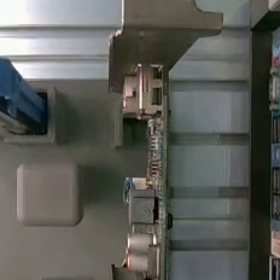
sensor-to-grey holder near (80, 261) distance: 34.6 centimetres.
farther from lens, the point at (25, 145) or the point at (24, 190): The point at (25, 145).
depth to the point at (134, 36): 12.4 centimetres.
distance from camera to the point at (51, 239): 34.6 centimetres.
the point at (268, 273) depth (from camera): 34.1 centimetres.
